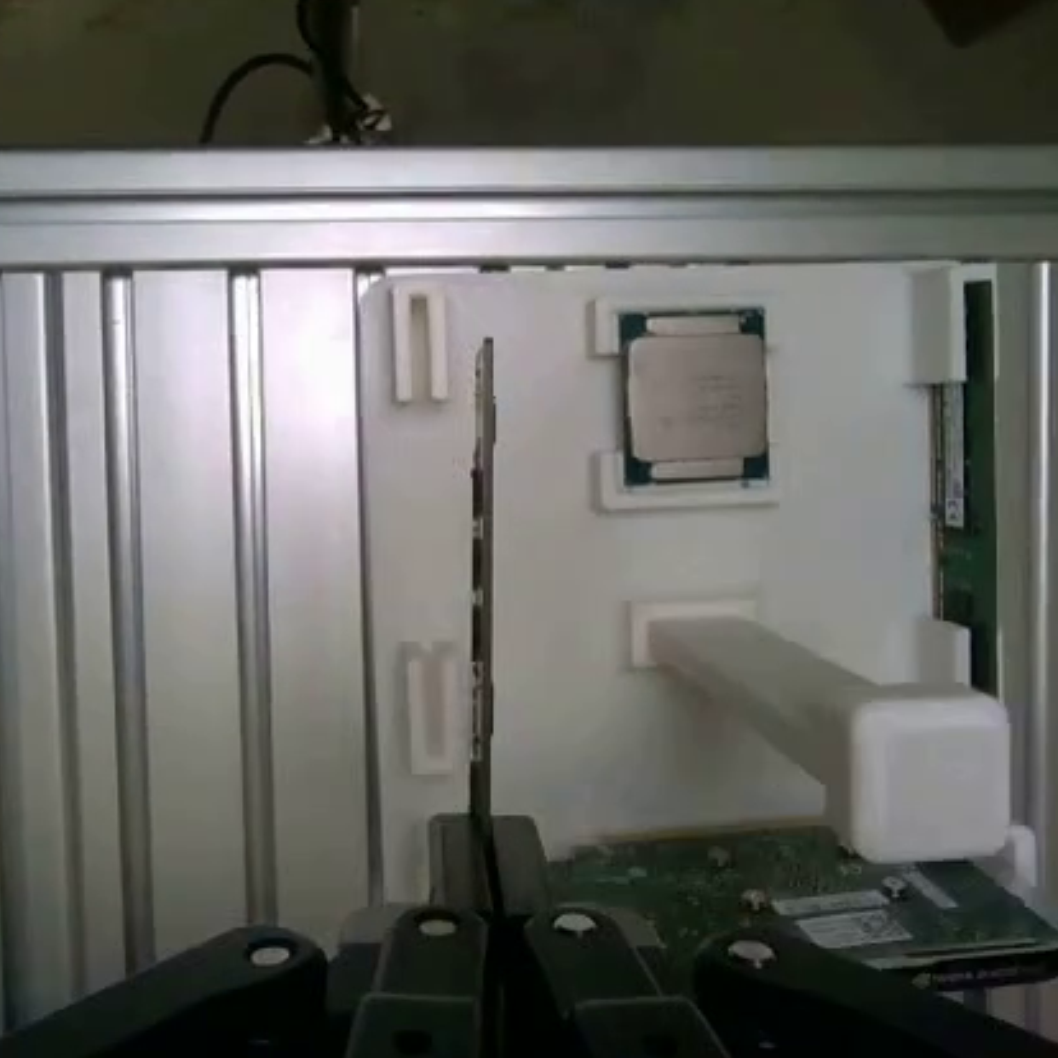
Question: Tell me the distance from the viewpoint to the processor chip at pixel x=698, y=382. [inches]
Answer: 12.0in

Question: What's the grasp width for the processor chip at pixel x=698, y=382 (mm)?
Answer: 42mm

